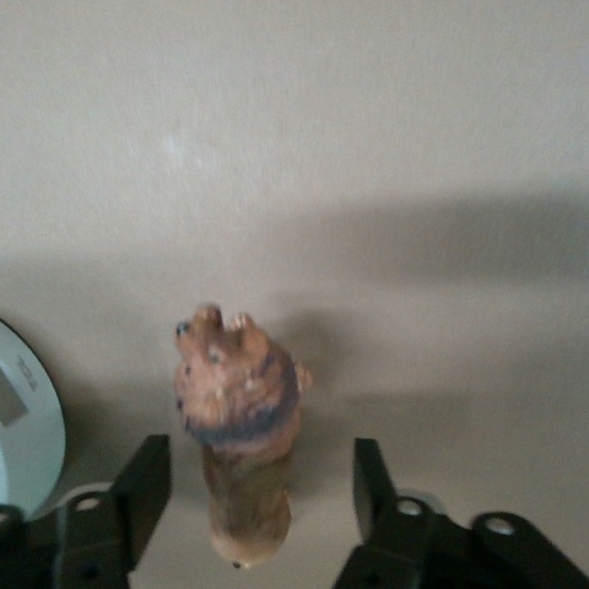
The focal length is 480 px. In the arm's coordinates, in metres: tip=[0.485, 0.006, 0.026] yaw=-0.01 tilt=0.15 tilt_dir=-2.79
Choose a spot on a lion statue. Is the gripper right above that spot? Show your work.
Lion statue: at (243, 417)
Going straight down, the gripper lands at: (261, 479)
Gap right in the image ≈ 0.005 m, after correcting for the viewing angle (in raw pixels, the point is left of the landing spot)
Gap up in the image ≈ 0.038 m
Image right, in the arm's axes = (cos(yaw), sin(yaw)) = (cos(-0.01), sin(-0.01)) = (1.000, -0.010)
Image up, in the arm's axes = (-sin(yaw), cos(yaw)) = (0.010, 1.000)
Move = gap right × image right + gap up × image up = 0.005 × (1.000, -0.010) + 0.038 × (0.010, 1.000) = (0.005, 0.038) m
Goal = tip + move = (0.485, 0.006) + (0.005, 0.038) = (0.490, 0.044) m
Distance to move = √(0.005² + 0.038²) = 0.038 m
Lined up (within 0.02 m)? 0.038 ≥ 0.02, so no
